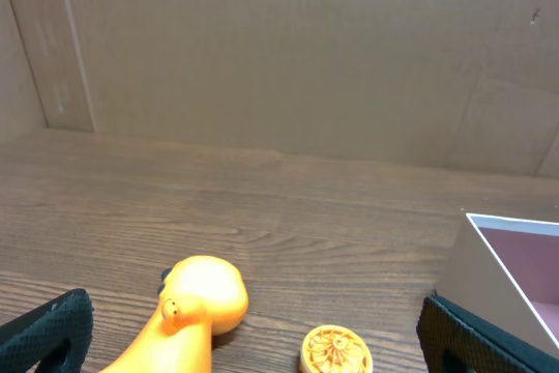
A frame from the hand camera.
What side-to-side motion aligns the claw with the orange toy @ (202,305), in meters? Left 0.038m.
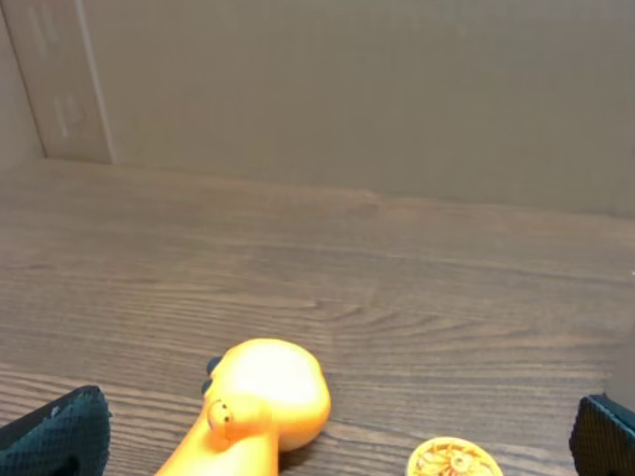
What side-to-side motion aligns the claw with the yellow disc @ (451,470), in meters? Right 0.056m.
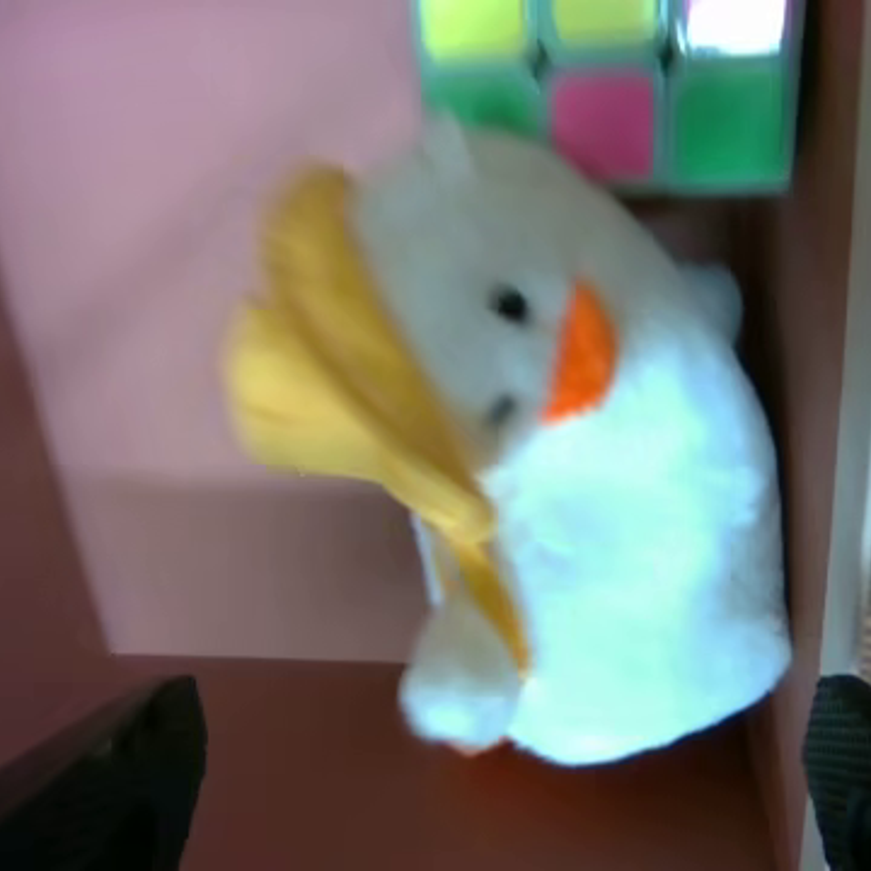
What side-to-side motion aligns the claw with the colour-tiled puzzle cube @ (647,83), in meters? Right 0.022m.
